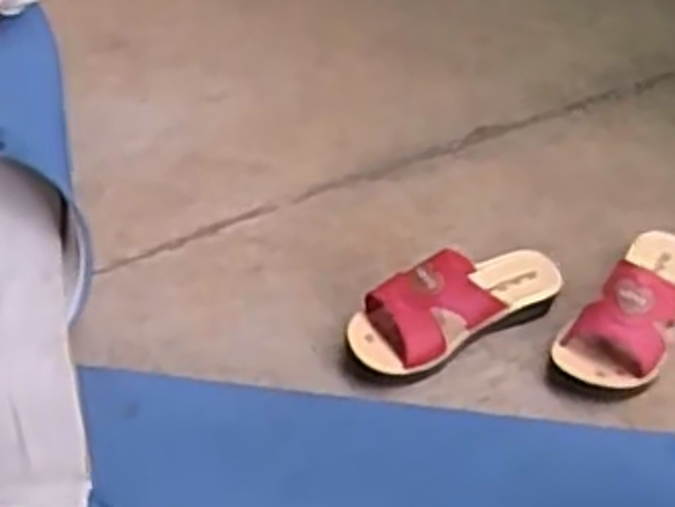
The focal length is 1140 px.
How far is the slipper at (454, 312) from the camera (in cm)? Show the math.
Edge pixels: (351, 357), (544, 254)
Real span across the line of sight: about 20.3 cm
Apparent span = sqrt((544 - 351)^2 + (357 - 254)^2) = 219 px
Distance from the camera = focal length * real span / apparent span = 1140 * 20.3 / 219 = 105.7 cm
